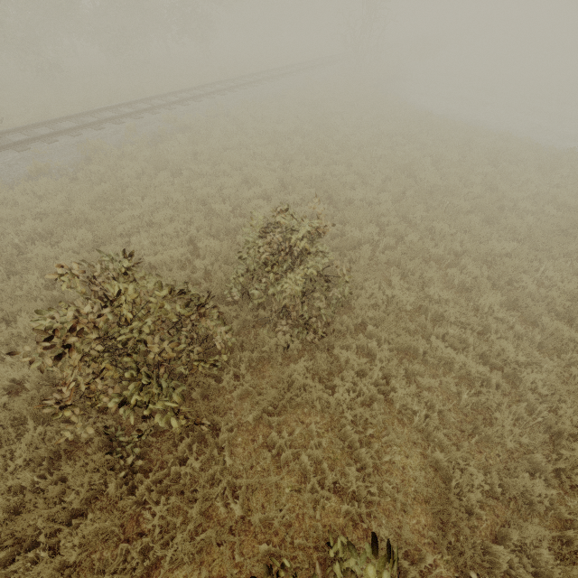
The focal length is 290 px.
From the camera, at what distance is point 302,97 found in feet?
59.6

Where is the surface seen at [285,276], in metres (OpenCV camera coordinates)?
(-0.05, -0.21, 4.95)

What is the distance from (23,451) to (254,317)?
3.88 meters

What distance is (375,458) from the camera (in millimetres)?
4391

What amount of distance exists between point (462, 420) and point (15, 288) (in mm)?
9225

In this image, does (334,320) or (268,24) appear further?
(268,24)

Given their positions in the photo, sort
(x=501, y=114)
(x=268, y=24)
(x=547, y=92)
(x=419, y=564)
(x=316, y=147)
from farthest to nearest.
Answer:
(x=268, y=24) > (x=547, y=92) > (x=501, y=114) > (x=316, y=147) > (x=419, y=564)

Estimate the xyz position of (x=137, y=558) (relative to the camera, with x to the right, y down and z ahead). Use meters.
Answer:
(-1.88, 3.36, 3.60)

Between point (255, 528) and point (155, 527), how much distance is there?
1305 millimetres

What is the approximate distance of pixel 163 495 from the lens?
4.04m

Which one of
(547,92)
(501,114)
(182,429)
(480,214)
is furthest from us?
(547,92)

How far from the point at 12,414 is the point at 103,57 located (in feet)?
106

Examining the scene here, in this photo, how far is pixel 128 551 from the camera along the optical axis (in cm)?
370

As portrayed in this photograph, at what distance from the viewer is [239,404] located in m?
5.07

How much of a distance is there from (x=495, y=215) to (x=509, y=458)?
296 inches

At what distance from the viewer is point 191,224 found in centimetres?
888

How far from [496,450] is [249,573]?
4.11 m

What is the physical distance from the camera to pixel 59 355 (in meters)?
2.83

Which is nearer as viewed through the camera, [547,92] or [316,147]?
[316,147]

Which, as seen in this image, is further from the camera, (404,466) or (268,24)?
(268,24)

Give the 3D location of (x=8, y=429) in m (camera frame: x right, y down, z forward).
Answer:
(-4.12, 2.06, 4.25)
